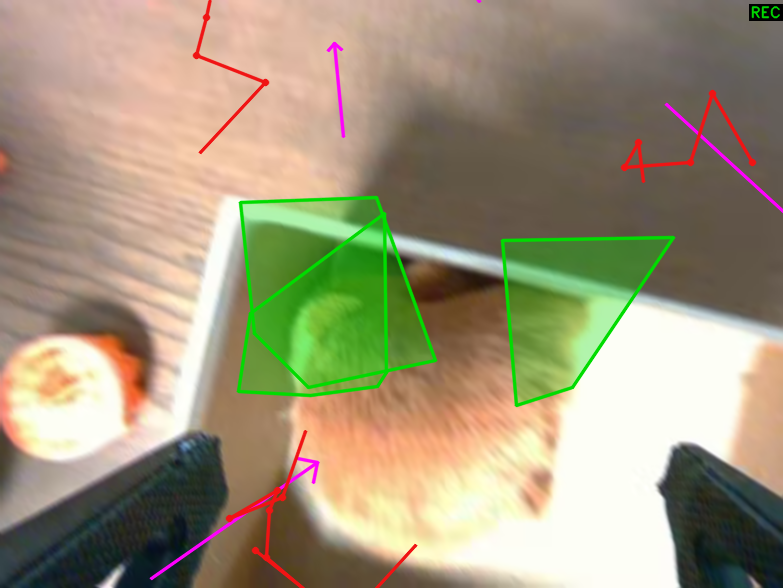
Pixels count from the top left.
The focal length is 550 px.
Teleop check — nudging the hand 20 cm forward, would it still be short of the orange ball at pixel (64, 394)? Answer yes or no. No
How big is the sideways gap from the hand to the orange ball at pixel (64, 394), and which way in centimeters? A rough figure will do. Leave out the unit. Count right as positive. -16
